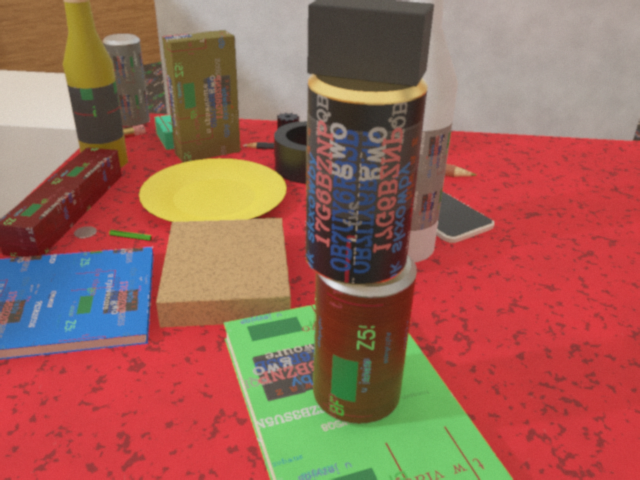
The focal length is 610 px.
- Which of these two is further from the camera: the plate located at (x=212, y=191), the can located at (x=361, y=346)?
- the plate
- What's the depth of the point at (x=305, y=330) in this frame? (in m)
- 0.522 metres
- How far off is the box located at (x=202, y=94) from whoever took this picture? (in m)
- 0.814 metres
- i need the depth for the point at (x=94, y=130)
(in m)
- 0.788 metres
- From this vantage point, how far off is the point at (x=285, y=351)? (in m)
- 0.499 metres
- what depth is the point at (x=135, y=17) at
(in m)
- 4.272 metres
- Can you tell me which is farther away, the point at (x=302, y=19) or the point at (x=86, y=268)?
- the point at (x=302, y=19)
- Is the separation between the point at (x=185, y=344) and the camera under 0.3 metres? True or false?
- false
